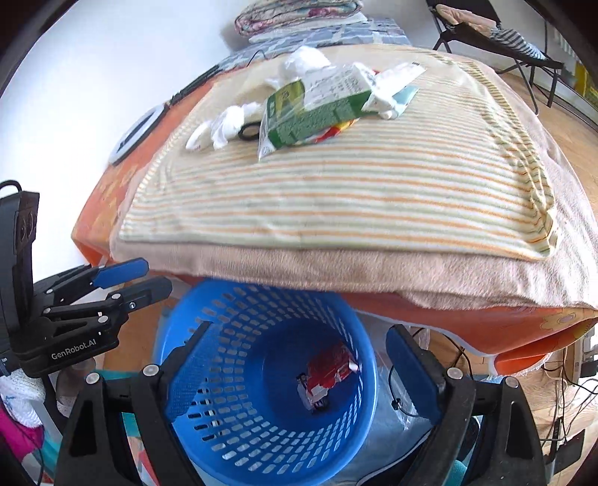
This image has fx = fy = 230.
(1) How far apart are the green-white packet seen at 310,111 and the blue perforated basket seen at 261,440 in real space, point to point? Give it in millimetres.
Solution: Straight line: 411 millimeters.
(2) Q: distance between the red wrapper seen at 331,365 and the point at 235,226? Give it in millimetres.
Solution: It's about 290 millimeters.
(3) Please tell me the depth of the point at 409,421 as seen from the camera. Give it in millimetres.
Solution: Maybe 311 millimeters.
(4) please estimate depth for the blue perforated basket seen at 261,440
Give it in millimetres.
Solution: It's roughly 254 millimeters from the lens.
